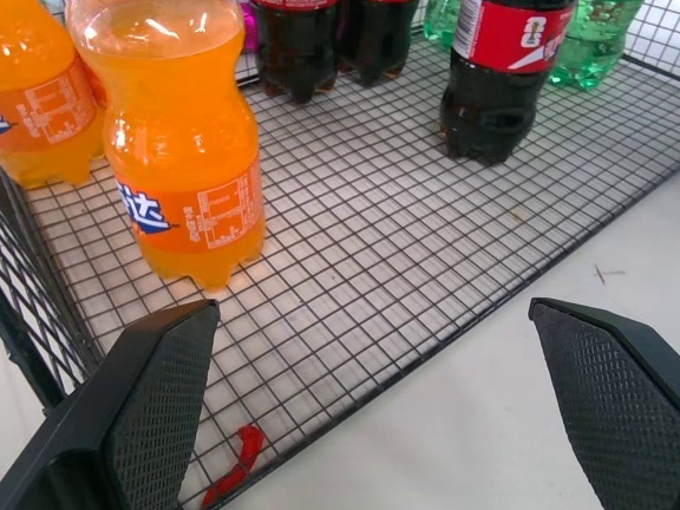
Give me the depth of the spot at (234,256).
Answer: approximately 22 cm
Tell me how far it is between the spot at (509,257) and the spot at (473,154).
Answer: approximately 9 cm
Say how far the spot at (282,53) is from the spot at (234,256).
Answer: approximately 16 cm
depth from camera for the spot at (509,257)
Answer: approximately 26 cm
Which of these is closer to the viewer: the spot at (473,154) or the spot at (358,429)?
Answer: the spot at (358,429)
